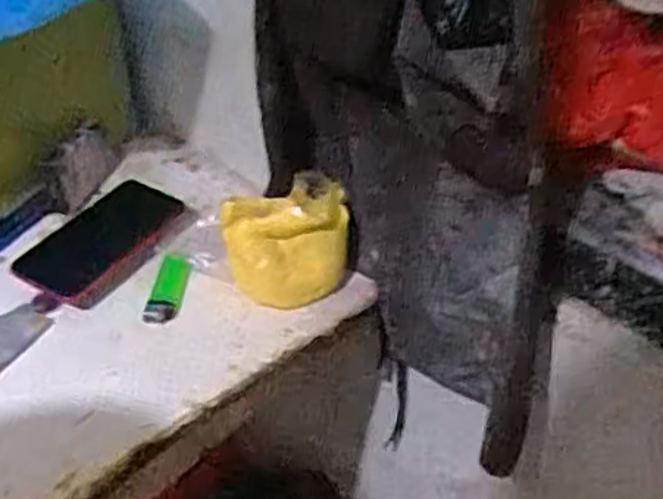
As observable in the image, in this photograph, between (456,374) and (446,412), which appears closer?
(456,374)

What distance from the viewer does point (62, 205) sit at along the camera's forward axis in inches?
30.34

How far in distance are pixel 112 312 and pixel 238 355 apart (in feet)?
0.389

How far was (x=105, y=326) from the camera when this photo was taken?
0.683m

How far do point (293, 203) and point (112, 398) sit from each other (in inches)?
8.02

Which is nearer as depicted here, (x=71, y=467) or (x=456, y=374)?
(x=71, y=467)

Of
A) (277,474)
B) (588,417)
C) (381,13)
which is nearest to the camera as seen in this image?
(381,13)

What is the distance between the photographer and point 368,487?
35.37 inches

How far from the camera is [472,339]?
0.688 m

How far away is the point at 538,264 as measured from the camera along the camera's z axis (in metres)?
0.646

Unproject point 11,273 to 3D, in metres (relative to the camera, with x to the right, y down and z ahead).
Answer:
(-0.270, 0.020, 0.697)

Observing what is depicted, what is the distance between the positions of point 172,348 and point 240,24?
0.265 metres

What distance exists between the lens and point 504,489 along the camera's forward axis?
0.803 m

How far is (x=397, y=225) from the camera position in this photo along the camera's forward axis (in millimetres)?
694

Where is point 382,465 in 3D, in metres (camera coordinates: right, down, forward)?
(0.054, 0.226, 0.877)

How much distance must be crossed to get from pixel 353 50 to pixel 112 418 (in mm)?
308

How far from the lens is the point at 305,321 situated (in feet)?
2.223

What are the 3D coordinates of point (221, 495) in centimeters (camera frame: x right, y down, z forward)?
(-12.7, 28.3, 96.2)

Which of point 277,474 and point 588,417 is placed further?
point 277,474

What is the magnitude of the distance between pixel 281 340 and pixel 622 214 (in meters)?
0.277

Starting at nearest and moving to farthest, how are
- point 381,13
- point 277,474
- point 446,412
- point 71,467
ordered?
point 381,13 < point 71,467 < point 446,412 < point 277,474

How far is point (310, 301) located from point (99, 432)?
0.200 metres

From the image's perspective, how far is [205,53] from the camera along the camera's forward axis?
2.517 feet
